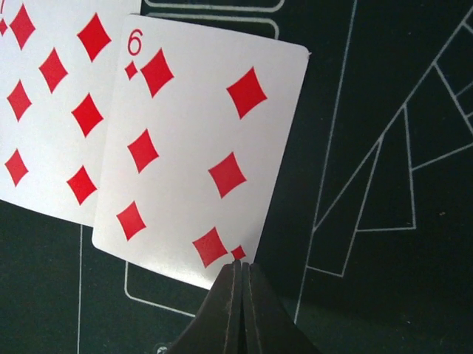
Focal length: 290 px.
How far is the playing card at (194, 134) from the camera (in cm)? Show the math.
Real size ≈ 8.5 cm
Opposite edges: (164, 274), (218, 28)
Size in the image = √((218 - 164)² + (274 - 28)²) = 252 px
Depth = focal length · real size / size in the image = 290 · 8.5 / 252 = 9.8 cm
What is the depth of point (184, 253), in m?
0.102
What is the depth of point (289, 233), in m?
0.094
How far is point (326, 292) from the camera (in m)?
0.094
